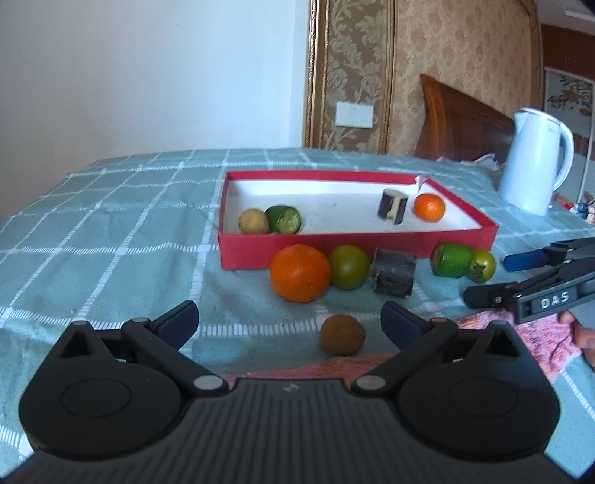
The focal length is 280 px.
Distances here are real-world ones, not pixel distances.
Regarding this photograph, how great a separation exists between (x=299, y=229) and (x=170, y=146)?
2.334 ft

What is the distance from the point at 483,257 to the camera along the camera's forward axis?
21.3 centimetres

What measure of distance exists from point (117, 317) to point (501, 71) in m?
2.38

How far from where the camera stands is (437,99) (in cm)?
103.2

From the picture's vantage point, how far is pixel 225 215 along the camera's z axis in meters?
0.30

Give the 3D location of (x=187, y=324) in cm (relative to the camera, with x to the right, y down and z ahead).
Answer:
(-4.9, 4.3, 12.2)

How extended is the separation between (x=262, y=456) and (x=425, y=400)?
0.123 ft

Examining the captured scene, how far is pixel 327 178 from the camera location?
393 mm

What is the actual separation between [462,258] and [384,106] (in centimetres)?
96.0

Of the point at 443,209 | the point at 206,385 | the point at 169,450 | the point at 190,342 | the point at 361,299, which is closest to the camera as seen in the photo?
the point at 169,450

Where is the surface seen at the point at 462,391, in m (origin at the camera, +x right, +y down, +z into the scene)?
(0.041, 0.037, 0.049)

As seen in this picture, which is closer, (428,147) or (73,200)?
(73,200)

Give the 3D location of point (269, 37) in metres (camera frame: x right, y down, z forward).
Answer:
(-0.068, -0.670, 0.762)

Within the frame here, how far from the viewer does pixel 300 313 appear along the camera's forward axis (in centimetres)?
18.6

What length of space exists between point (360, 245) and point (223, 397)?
0.626 feet

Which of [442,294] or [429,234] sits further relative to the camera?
[429,234]

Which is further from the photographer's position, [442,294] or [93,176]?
[93,176]

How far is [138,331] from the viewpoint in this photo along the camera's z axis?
8.2 cm

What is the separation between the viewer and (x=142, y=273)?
0.21 metres

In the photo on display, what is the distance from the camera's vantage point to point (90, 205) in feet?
1.07

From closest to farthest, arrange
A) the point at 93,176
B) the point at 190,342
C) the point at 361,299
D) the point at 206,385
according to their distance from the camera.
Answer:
the point at 206,385 → the point at 190,342 → the point at 361,299 → the point at 93,176

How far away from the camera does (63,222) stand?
0.917ft

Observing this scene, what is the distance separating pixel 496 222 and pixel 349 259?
0.35 metres
